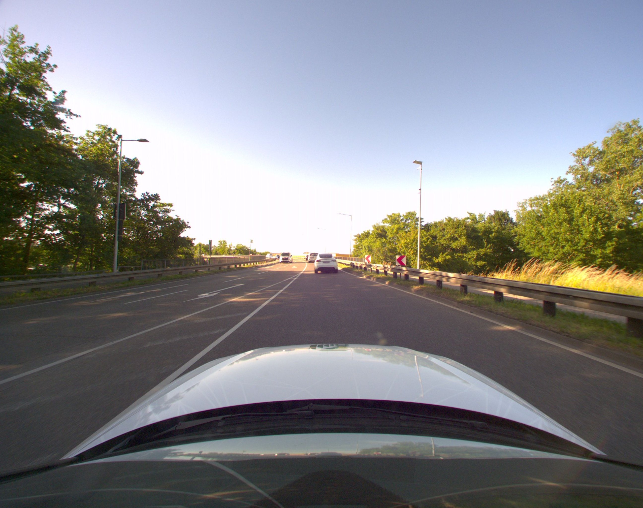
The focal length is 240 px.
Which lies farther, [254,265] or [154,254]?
[254,265]

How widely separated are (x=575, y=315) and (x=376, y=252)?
2237 cm

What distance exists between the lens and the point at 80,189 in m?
11.0

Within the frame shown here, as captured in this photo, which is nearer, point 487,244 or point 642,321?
point 642,321

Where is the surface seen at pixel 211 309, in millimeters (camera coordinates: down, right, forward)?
(1620, -3321, 6980)

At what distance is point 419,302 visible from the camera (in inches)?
294

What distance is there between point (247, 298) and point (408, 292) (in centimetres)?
607

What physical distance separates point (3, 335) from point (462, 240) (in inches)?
1587

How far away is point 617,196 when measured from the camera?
35.2 meters

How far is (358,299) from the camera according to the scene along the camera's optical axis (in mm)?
8097

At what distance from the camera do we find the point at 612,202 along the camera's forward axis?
40.1 metres

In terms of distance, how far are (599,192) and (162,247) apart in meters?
60.2

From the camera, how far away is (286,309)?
684 centimetres

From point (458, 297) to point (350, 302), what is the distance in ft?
10.8

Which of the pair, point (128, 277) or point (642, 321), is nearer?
point (642, 321)

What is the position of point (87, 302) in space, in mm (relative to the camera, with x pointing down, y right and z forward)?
(1759, -8522, 8586)

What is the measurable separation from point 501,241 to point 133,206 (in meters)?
50.2

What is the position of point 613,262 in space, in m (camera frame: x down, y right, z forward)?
(1.24, 37.72, 31.60)

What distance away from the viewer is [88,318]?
628 centimetres

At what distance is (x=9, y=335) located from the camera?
4.96 meters

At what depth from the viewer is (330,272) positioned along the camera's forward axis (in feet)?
67.9

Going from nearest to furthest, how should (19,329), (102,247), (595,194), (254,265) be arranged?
(19,329) < (102,247) < (254,265) < (595,194)

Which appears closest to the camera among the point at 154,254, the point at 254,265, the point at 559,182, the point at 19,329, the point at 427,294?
the point at 19,329
